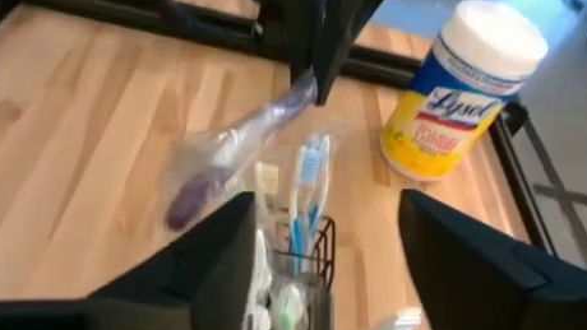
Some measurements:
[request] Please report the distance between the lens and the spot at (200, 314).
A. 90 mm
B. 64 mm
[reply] B
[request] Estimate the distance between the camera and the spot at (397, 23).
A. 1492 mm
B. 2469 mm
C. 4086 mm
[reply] B
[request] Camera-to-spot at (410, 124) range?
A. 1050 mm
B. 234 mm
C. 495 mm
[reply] C
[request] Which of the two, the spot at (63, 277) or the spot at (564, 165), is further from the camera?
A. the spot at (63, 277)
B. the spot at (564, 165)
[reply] B
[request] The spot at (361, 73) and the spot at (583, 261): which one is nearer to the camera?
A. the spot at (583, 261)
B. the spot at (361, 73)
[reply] B
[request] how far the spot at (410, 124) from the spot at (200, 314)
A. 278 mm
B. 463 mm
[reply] B
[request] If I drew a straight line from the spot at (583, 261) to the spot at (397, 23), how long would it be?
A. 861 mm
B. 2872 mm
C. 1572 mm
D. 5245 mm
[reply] C
